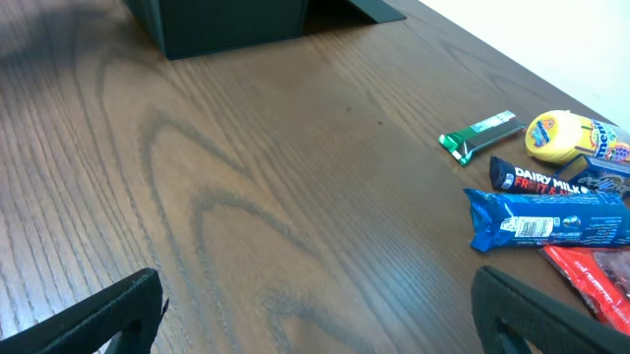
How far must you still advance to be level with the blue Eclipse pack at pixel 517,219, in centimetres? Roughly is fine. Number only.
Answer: 14
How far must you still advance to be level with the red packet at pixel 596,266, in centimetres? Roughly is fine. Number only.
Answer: 13
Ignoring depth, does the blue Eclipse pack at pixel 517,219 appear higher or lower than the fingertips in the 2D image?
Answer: higher
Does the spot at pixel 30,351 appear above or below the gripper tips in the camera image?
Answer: below
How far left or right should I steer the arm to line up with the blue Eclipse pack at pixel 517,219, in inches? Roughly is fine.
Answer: right by 6
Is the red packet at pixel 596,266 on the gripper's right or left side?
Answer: right
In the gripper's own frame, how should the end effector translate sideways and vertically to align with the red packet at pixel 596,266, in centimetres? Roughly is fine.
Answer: right by 23, down by 10
